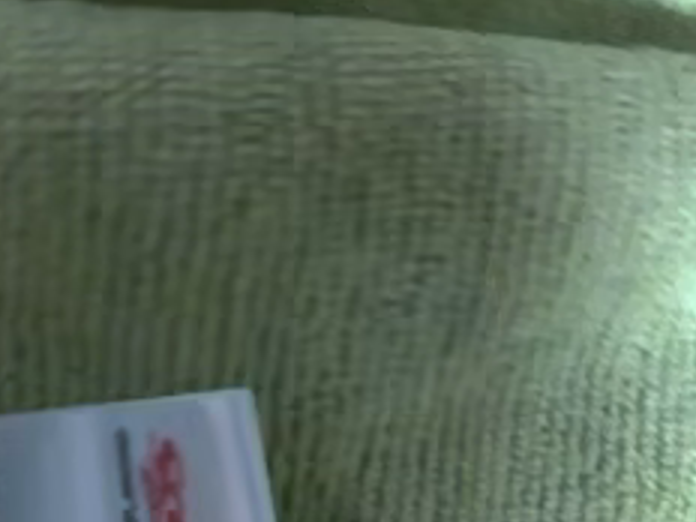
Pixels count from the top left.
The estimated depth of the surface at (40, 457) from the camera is 8 centimetres.
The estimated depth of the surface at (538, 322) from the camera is 10 centimetres.
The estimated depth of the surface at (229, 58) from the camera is 9 centimetres.
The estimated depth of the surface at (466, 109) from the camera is 10 centimetres.
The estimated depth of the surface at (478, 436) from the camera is 10 centimetres.
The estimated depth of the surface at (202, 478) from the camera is 9 centimetres.
